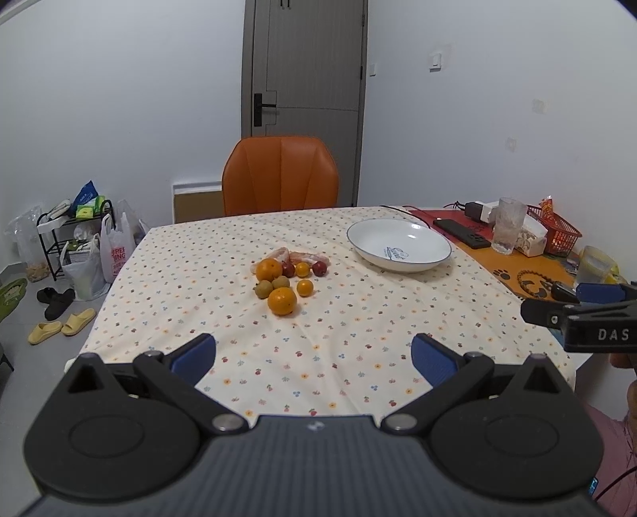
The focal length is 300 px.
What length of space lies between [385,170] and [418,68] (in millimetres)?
728

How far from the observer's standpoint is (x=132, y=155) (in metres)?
1.68

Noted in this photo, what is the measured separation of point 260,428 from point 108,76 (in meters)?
2.31

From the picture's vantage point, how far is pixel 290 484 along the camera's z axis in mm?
42

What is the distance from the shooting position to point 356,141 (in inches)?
82.99

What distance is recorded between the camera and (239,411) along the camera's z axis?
267mm

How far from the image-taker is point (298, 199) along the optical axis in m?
1.25

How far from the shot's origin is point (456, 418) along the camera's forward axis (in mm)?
56

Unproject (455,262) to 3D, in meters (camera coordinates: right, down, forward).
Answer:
(0.288, -0.006, 0.559)

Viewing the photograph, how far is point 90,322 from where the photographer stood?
134.5 cm

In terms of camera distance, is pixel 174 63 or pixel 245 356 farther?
pixel 174 63

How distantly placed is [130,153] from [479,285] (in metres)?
2.14

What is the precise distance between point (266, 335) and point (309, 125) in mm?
1927

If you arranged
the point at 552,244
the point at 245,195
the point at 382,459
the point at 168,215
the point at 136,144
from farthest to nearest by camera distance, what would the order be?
the point at 168,215 > the point at 136,144 > the point at 245,195 > the point at 552,244 > the point at 382,459

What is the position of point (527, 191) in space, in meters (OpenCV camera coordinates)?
(0.777, -0.269, 0.851)

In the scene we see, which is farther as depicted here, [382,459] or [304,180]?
[304,180]

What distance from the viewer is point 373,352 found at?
348 millimetres

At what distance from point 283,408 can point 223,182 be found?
102.1 centimetres

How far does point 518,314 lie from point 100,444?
0.53m

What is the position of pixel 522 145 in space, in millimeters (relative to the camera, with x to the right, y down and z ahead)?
(764, -440, 823)

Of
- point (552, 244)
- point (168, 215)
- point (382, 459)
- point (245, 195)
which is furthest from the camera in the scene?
point (168, 215)

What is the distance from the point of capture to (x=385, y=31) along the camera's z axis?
1.46m
